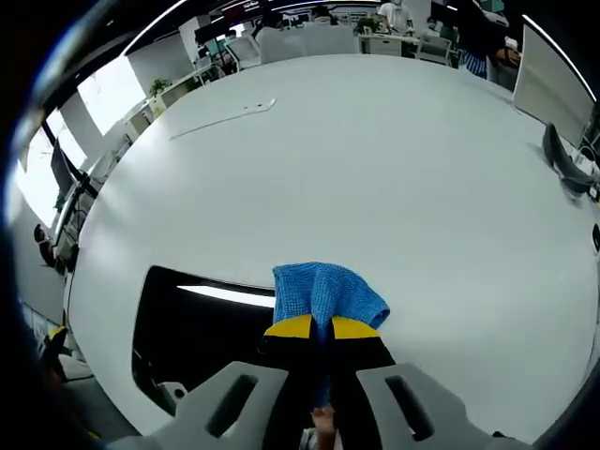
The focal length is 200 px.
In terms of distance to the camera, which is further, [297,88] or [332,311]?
[297,88]

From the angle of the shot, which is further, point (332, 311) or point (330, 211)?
point (330, 211)

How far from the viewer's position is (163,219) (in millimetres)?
216

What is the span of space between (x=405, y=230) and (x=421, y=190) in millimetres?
56

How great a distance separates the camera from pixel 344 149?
228 millimetres

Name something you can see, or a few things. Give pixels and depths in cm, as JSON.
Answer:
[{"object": "nubby blue cloth", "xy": [325, 293], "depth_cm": 10.9}]

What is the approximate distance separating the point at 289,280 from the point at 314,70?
623mm

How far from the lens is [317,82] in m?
0.39

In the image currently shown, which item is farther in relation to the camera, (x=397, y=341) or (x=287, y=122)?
(x=287, y=122)

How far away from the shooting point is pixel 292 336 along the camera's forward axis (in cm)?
8.5

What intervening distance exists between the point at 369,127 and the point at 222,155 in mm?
223

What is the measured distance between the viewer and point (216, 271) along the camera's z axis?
0.17m

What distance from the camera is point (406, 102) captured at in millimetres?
297

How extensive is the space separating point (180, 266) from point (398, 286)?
0.687 ft

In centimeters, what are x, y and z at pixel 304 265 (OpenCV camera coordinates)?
(-0.5, 2.3, 12.1)

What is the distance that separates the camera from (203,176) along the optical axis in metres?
0.24

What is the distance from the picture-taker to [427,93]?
1.080ft

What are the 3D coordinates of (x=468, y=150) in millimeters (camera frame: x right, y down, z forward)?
(238, -119, 212)
